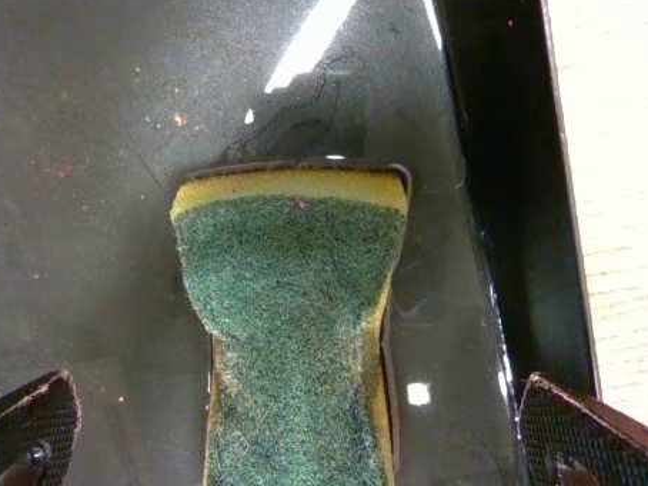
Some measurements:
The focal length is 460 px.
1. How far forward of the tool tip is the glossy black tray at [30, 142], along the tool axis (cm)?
5.3 cm
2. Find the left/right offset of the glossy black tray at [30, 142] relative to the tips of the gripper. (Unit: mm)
74 mm left
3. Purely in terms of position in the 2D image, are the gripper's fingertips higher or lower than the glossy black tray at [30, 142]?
lower
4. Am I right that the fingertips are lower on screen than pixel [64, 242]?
yes
